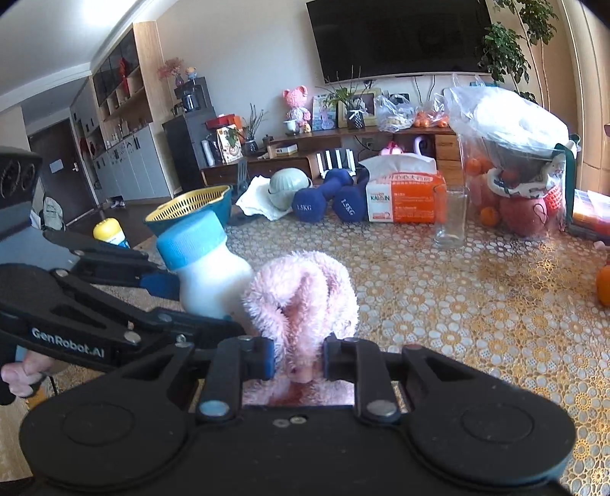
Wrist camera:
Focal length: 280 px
distance from point (83, 123) to the yellow-capped bottle at (111, 233) is roughly 5.4 meters
distance from point (310, 161) to point (62, 221) is roughly 3.0 meters
distance from point (330, 310) to point (384, 110) is roughly 1.7 meters
distance from point (410, 168) to point (292, 56) is roughly 2.0 meters
Relative to the camera, point (292, 56) sits at a depth of 1.8 meters.
In this image, the depth of point (310, 161) is roughly 1.9 meters.
